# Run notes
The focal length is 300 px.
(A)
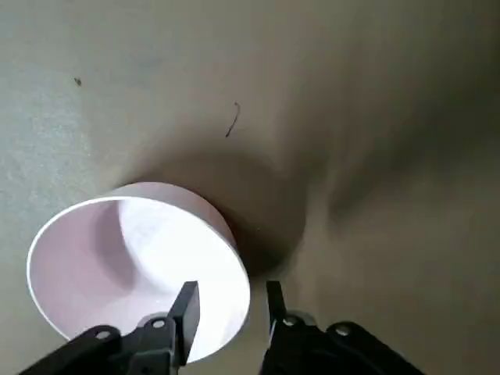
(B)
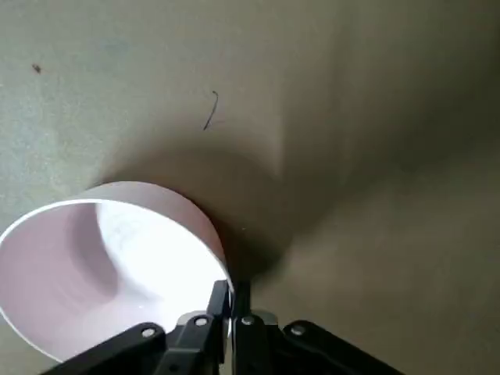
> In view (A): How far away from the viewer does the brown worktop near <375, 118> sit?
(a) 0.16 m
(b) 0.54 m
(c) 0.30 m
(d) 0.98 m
a
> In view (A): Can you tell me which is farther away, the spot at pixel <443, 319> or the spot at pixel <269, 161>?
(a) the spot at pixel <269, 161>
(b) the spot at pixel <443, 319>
b
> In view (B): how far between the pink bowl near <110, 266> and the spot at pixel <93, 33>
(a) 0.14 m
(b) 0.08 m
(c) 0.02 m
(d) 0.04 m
a
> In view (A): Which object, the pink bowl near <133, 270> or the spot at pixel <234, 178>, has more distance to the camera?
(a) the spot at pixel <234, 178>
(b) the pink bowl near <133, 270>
b
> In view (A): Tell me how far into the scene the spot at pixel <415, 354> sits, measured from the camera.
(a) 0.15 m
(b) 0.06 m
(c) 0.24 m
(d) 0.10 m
c
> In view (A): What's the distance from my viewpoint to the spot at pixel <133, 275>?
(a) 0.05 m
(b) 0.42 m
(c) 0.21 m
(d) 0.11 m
c
